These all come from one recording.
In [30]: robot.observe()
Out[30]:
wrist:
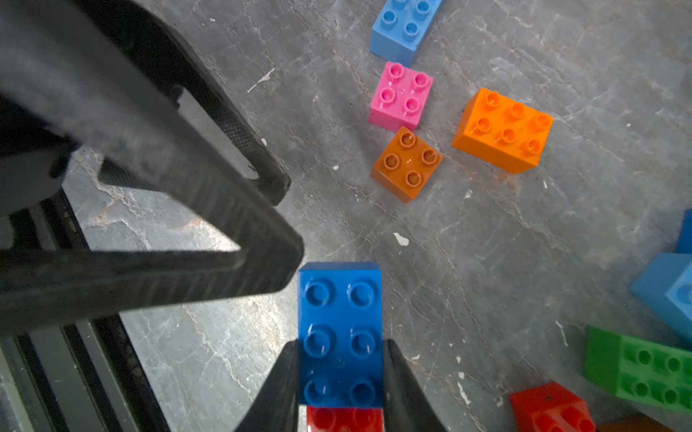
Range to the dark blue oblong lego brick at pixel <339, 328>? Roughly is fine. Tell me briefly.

9 centimetres from the camera.

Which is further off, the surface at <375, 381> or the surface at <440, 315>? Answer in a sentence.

The surface at <440, 315> is farther.

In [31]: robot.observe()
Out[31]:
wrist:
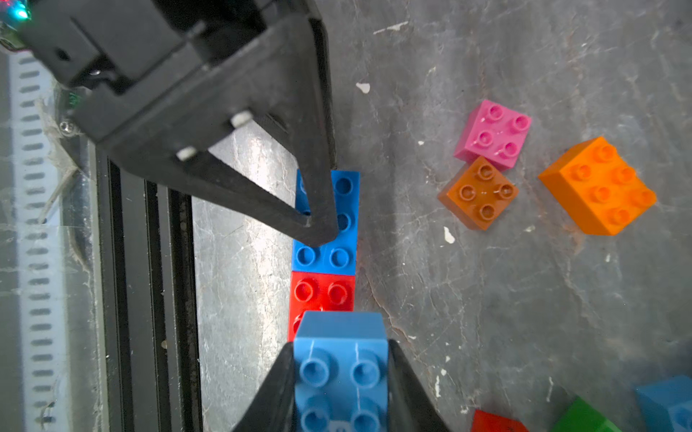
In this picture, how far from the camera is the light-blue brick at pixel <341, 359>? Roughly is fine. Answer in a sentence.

Its depth is about 8 centimetres.

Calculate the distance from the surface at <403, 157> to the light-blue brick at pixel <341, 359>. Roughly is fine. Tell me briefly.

13 centimetres

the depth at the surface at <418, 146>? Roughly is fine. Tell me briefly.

Looks like 17 centimetres.

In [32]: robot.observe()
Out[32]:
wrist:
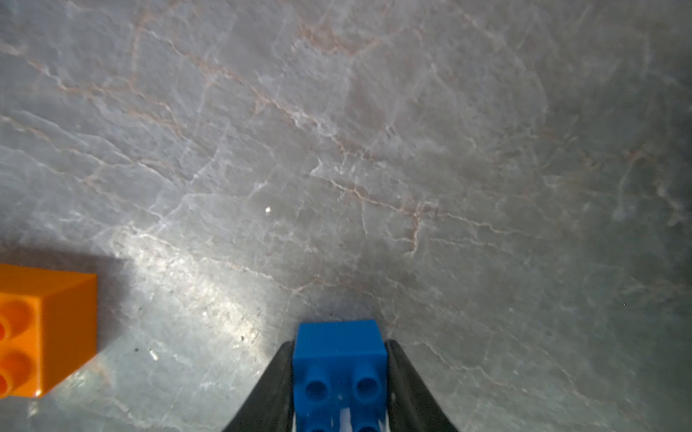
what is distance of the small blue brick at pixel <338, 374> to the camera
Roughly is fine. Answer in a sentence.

The depth is 8 centimetres.

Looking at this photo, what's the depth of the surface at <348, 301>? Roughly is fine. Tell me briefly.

Depth: 10 centimetres.

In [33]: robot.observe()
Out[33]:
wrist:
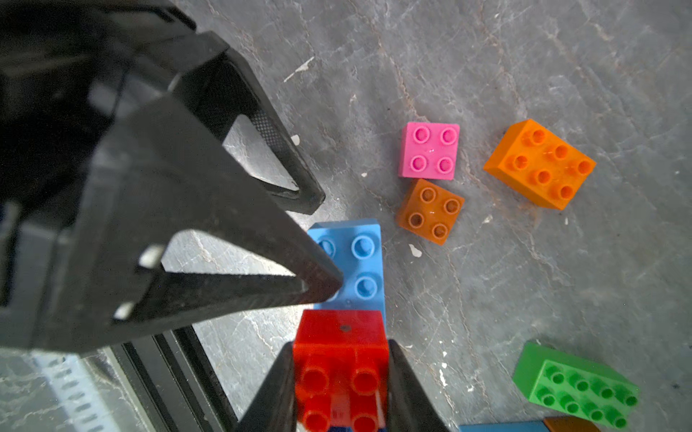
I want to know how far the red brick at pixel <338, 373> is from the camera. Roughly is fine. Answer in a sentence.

The red brick at pixel <338, 373> sits about 8 centimetres away.

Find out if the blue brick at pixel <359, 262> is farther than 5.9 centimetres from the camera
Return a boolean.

True

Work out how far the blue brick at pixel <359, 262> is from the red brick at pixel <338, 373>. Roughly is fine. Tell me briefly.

4 centimetres or so.

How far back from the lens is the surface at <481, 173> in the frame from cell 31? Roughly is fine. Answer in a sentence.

I'd estimate 15 centimetres.

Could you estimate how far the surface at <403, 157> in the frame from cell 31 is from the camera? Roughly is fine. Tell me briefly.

17 centimetres.

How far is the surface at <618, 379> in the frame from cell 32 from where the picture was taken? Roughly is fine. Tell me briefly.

Depth: 11 centimetres.

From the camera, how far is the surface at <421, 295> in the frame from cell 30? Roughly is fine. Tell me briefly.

Roughly 16 centimetres from the viewpoint.

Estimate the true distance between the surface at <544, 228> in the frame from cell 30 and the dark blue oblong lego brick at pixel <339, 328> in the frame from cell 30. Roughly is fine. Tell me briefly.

roughly 16 centimetres

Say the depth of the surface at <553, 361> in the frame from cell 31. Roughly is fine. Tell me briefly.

About 16 centimetres from the camera.

